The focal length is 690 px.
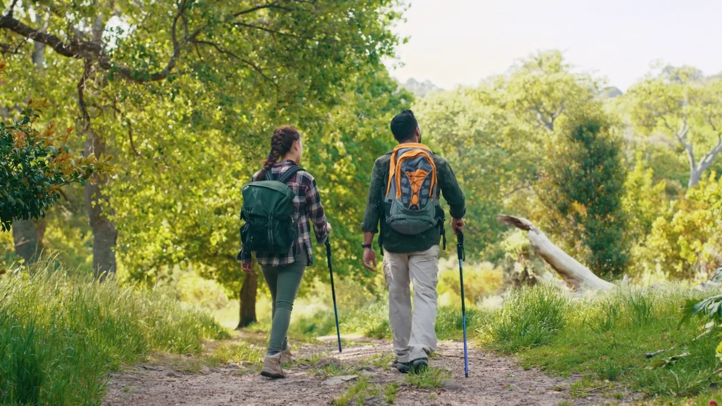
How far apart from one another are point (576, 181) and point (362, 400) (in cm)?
1265

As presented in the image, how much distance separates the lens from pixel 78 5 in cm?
984

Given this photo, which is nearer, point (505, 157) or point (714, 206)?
point (714, 206)

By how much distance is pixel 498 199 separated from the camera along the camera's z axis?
3891 centimetres

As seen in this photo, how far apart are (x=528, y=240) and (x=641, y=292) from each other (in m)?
5.78

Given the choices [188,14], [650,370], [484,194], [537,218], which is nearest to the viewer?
[650,370]

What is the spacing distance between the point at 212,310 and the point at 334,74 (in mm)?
21246

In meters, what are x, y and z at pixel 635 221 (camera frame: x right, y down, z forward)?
(7.04, 0.48, 17.67)

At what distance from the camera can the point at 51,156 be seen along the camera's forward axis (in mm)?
4902

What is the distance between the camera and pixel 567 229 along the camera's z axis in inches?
653

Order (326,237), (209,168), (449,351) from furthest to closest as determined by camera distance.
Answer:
(209,168)
(449,351)
(326,237)

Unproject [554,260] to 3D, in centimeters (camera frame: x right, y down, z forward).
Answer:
(336, 100, 1193)

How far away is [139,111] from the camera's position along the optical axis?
13000 mm

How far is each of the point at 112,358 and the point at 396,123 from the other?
10.8 feet

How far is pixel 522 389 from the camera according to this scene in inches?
208

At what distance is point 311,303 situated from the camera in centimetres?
2833

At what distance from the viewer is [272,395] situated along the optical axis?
5305 millimetres

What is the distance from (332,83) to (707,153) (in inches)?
1679

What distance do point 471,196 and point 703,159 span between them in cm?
1925

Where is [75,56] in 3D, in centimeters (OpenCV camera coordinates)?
(-450, -231, 1084)

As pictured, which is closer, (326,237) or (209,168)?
(326,237)

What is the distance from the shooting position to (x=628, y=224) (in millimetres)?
16391

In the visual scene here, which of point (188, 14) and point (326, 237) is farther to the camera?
point (188, 14)
